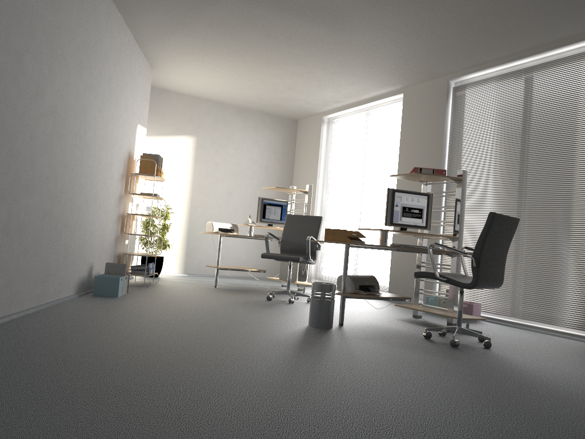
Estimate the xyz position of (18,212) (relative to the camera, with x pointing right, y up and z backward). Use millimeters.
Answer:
(-1893, 49, -3501)

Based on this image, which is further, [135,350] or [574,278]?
[574,278]

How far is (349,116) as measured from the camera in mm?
8431

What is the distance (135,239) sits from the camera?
23.5 feet

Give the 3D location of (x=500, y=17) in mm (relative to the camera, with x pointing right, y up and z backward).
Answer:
(1981, 1922, -4821)

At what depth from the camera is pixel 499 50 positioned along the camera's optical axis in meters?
5.59

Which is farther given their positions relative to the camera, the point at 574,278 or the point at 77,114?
the point at 574,278

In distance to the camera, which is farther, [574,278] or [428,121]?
[428,121]

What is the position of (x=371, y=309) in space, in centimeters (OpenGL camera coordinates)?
(91, -104, -585)

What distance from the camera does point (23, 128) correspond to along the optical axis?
11.3 ft

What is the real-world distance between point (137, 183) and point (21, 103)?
3327 millimetres

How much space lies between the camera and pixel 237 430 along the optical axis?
1.83m

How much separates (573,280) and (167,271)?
5.82 meters

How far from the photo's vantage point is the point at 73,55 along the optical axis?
14.0 feet

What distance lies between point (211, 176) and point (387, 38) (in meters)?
4.15

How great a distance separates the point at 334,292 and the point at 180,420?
254 cm

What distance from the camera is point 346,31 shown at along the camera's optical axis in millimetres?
5418

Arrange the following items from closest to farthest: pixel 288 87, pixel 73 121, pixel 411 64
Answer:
pixel 73 121 → pixel 411 64 → pixel 288 87

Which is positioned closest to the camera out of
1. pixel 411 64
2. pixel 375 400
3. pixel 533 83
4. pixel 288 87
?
pixel 375 400

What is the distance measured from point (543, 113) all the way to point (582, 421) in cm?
397

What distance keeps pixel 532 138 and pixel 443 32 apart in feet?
4.90

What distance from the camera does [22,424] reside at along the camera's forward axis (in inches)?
67.5

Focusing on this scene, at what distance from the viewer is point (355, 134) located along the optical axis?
8.14 m
